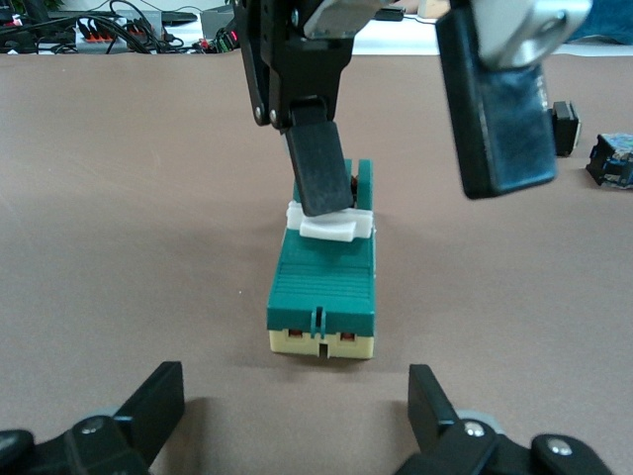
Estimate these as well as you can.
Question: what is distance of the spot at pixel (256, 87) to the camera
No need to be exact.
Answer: Around 18 centimeters.

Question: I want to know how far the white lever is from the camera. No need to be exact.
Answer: Depth: 17 centimeters.

